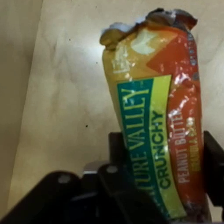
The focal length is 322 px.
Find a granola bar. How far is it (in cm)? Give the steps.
Location: (158, 113)
Opposite edges: (118, 119), (201, 113)
Apparent span = √((201 − 118)² + (119 − 113)²) = 83 px
True span ≈ 3.8 cm
Depth = focal length × true span ÷ apparent span = 322 × 3.8 ÷ 83 = 14.7 cm
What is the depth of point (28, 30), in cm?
24.9
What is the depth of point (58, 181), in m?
0.119
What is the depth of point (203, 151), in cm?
15.3
